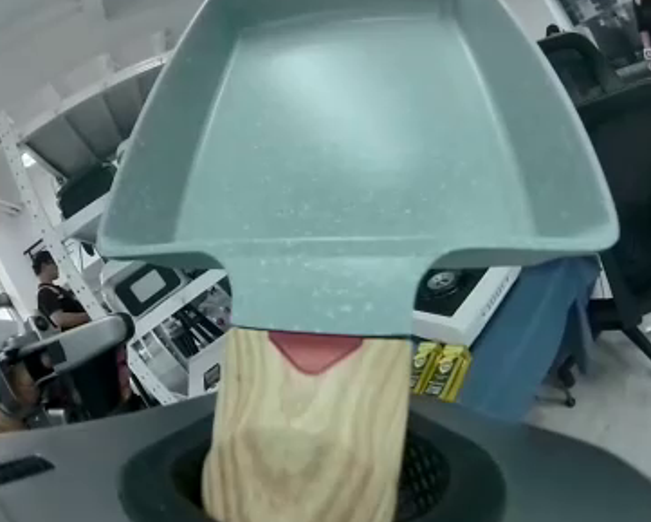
* **distance camera to the point at (247, 279):** 73 millimetres.
* **the point at (440, 221) distance to camera:** 110 millimetres.
* **the point at (541, 326) depth value:** 448 millimetres.
* **the point at (476, 38) z-depth:** 118 millimetres.
* **range the point at (541, 326) to the point at (476, 38):** 538 millimetres.
* **est. distance the point at (247, 279) to the point at (338, 271):** 25 millimetres.
* **point-to-point distance the point at (536, 85)–the point at (394, 8):** 105 millimetres.
